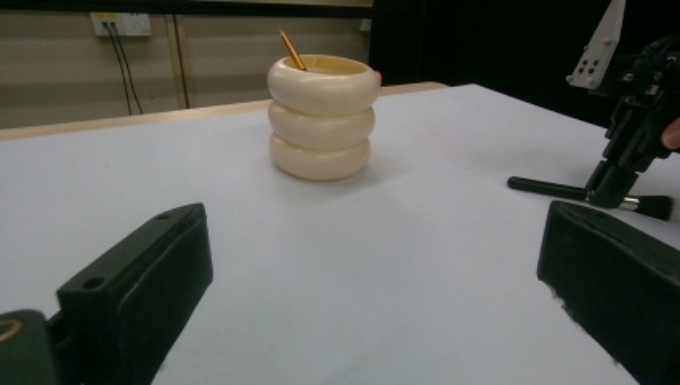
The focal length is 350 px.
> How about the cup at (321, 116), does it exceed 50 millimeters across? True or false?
True
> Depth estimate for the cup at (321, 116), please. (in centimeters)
Around 29.6 centimeters
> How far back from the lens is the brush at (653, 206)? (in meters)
Around 0.318 meters
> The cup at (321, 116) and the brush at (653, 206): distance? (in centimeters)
Around 31.5 centimeters
